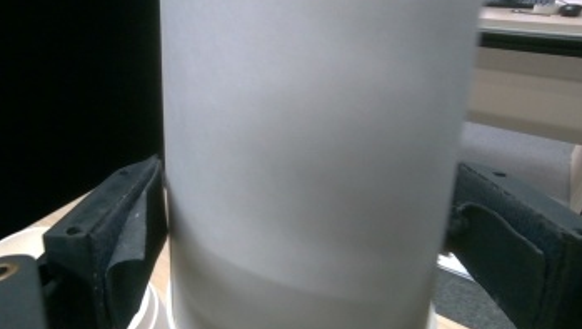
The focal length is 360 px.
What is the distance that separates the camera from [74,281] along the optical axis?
6.3 cm

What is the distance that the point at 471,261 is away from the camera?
0.288ft

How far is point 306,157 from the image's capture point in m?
0.06

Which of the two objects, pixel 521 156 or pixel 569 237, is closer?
pixel 569 237

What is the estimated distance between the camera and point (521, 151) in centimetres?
195.1

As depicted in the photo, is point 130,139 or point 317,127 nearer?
point 317,127

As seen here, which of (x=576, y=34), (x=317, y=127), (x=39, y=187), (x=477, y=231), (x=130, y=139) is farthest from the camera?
(x=576, y=34)

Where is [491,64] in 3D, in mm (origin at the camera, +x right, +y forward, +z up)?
(763, 1412, 383)

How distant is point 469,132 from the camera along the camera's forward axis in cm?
213.3

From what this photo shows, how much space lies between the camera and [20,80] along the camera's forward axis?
65.5 centimetres

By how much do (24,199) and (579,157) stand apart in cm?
203.0

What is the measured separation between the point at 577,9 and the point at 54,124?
1621 mm

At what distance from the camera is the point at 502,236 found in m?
0.08

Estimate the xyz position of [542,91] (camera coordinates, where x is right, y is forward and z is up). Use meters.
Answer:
(0.913, 1.354, 0.268)

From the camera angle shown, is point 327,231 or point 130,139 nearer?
point 327,231

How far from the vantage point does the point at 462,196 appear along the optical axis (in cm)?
9.1

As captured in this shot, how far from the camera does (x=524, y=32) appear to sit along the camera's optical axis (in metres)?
1.26

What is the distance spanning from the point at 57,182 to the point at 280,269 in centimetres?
85.6

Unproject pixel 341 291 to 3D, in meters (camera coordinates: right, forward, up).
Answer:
(0.010, 0.071, -0.025)

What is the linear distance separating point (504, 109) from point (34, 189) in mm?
1587

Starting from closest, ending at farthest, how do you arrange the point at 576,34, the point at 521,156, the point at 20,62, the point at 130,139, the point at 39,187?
1. the point at 20,62
2. the point at 39,187
3. the point at 130,139
4. the point at 576,34
5. the point at 521,156

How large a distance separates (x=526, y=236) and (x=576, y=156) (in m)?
2.09
